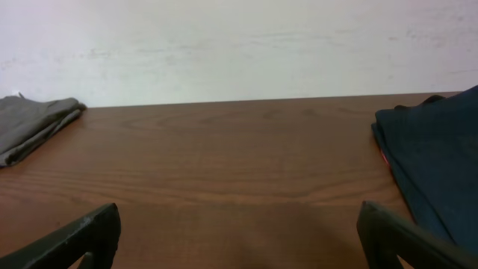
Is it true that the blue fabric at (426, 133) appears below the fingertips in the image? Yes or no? no
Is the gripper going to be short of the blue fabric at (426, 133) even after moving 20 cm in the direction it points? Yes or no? yes
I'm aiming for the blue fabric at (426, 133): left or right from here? right
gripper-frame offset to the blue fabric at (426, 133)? right 30.0 cm, down 8.7 cm, forward 27.8 cm
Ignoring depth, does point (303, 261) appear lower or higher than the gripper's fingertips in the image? lower
